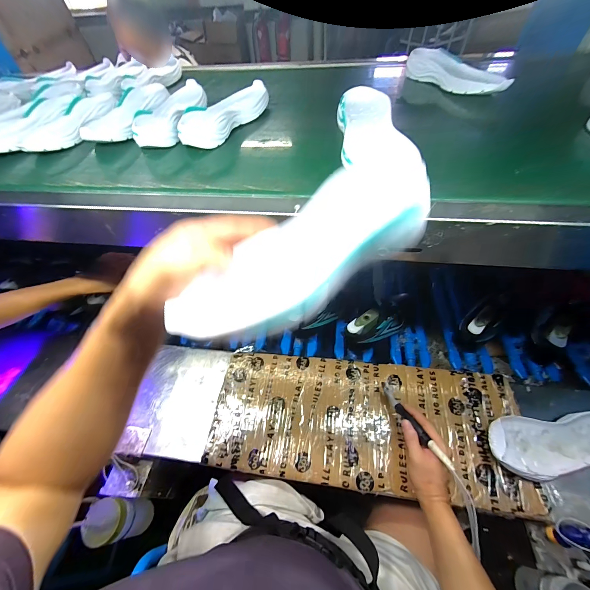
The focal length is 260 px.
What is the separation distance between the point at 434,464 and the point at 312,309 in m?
0.40

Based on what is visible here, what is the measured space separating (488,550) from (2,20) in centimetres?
262.2

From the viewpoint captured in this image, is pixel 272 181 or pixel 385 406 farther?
pixel 385 406

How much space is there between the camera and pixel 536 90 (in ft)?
2.58

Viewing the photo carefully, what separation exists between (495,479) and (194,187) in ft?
2.37

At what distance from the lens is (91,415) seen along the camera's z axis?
0.25 meters

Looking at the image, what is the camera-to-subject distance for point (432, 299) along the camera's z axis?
804 millimetres

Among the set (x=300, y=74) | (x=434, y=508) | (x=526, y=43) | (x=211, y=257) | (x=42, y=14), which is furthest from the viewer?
(x=42, y=14)

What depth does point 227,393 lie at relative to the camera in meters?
0.58

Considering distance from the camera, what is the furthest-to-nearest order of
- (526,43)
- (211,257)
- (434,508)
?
(526,43) > (434,508) > (211,257)

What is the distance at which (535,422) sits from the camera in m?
0.50

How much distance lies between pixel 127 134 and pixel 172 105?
140 millimetres

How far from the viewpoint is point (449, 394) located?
1.816 feet

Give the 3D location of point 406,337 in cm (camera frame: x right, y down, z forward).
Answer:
(29.1, 10.9, 68.5)

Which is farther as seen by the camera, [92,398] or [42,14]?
[42,14]

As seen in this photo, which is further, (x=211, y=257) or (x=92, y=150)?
(x=92, y=150)

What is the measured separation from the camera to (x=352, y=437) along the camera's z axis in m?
0.52

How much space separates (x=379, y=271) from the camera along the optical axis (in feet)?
2.68

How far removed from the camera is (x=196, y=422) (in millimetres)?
557

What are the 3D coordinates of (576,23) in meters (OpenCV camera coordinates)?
(0.732, -0.705, 0.685)

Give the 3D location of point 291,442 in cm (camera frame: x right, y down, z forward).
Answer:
(-0.7, 29.1, 52.2)

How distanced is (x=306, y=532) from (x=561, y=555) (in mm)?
446

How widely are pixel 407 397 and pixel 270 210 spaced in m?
0.47
